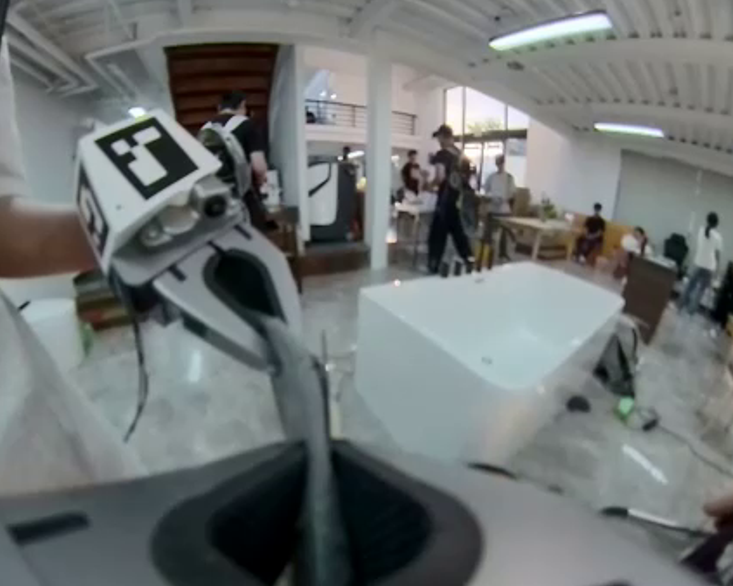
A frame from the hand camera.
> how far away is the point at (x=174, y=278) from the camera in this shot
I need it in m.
The depth is 0.13 metres.
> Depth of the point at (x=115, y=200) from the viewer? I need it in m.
I'd estimate 0.10 metres.
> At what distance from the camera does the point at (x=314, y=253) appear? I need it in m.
Looks like 3.01 metres.
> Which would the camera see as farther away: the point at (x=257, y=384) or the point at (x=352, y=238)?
The point at (x=352, y=238) sits farther back.
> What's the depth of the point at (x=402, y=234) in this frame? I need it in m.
Maybe 3.70 metres.
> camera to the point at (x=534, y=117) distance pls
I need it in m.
I'd estimate 4.14 metres.
